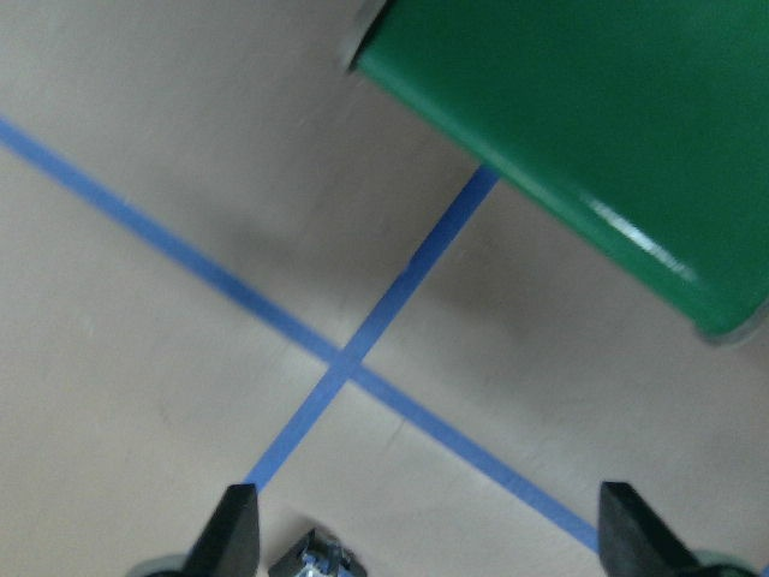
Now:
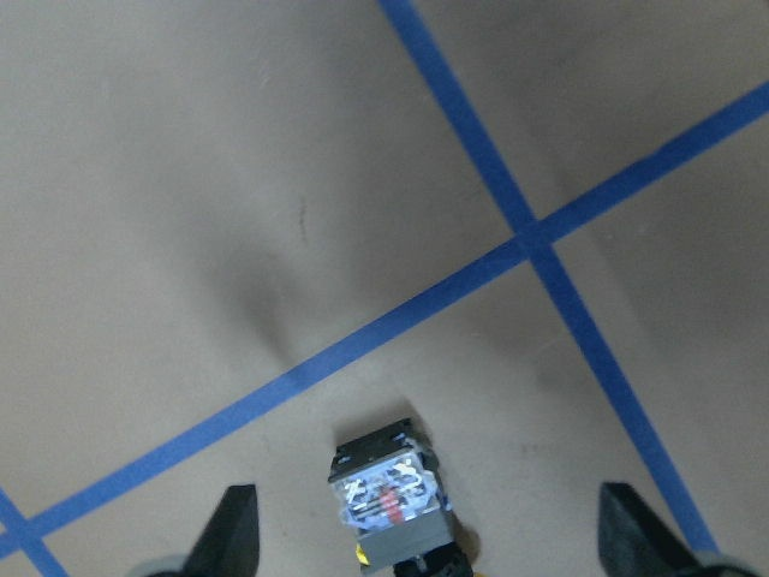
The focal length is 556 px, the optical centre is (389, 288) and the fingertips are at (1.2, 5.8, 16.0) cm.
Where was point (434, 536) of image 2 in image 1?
out of view
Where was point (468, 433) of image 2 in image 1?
[364, 522]
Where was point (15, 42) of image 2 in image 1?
out of view
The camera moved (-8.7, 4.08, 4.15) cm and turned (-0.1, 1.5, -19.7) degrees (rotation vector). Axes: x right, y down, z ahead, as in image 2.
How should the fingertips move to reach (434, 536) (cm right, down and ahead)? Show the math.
Same point in image 1: out of view, so can't triangulate
Depth by eye ≈ 19.8 cm
Right of the camera = (x − centre x) × depth ÷ focal length = (434 − 389) × 19.8 ÷ 556 = 1.6 cm
Down from the camera = (y − centre y) × depth ÷ focal length = (536 − 288) × 19.8 ÷ 556 = 8.8 cm
From the fingertips = (right, down, depth) − fingertips = (1.6, 8.8, 19.8) − (1.2, 5.8, 16.0) = (0.4, 3.0, 3.8) cm
Would closing now pinch that exact spot? no
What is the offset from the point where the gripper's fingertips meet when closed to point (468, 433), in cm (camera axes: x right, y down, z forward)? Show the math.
Same point in image 1: (364, 522)
Lens distortion: small
Corrected for the turn = (364, 522) rotated by (0.1, -1.5, 19.7) degrees = (272, 497)
Shift in x = 272 − 468 = -196 px
Pixels from centre = 272 − 389 = -117 px
Depth = (focal length × move right − pixels from centre × move ahead) ÷ shift = (556 × (-8.7) − (-117) × 4.15) ÷ (-196) = (-4837.2 − (-485.55)) ÷ (-196) = -4351.65 ÷ (-196) = 22.2 cm
Right of the camera = (x − centre x) × depth ÷ focal length = (468 − 389) × 22.2 ÷ 556 = 3.2 cm
Down from the camera = (y − centre y) × depth ÷ focal length = (433 − 288) × 22.2 ÷ 556 = 5.8 cm
From the fingertips = (right, down, depth) − fingertips = (3.2, 5.8, 22.2) − (1.2, 5.8, 16.0) = (2.0, 0.0, 6.2) cm
Would closing now pinch that exact spot? no
